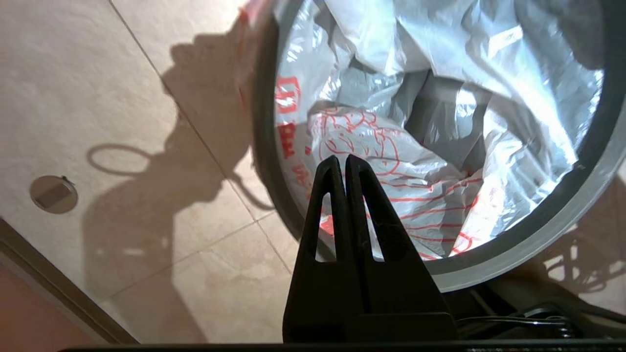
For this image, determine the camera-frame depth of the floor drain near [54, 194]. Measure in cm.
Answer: 46.3 cm
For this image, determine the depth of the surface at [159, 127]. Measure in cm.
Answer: 45.0 cm
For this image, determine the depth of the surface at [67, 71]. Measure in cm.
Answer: 41.0 cm
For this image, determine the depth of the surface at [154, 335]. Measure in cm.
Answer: 57.8 cm
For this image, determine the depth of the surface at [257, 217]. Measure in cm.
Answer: 52.2 cm
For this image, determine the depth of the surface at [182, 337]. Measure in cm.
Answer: 59.4 cm
